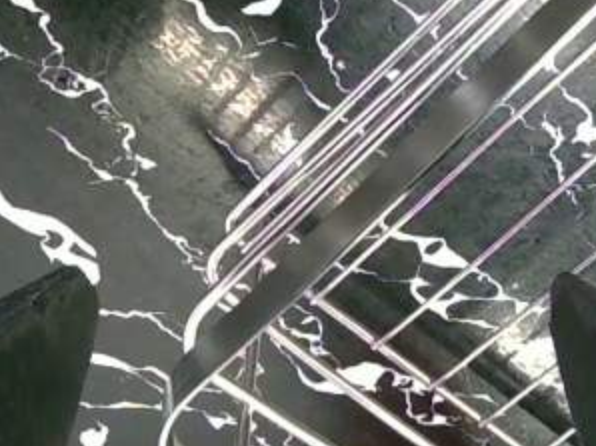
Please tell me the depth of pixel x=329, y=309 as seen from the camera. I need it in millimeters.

287

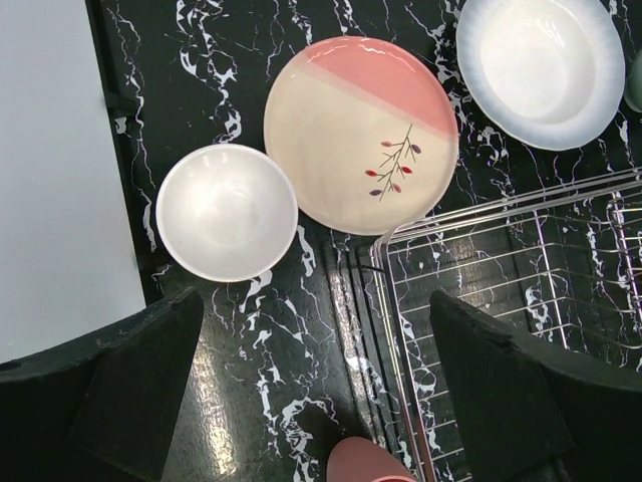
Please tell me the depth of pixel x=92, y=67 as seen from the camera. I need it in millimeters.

342

